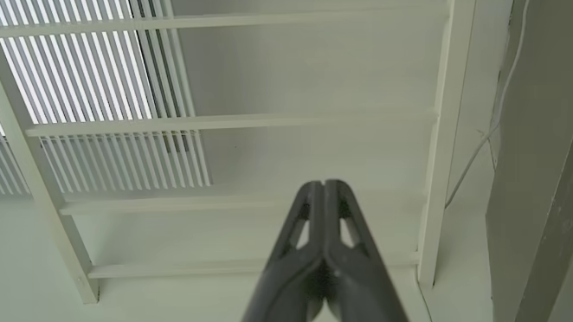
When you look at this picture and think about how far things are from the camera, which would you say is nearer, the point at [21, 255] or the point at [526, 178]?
The point at [526, 178]
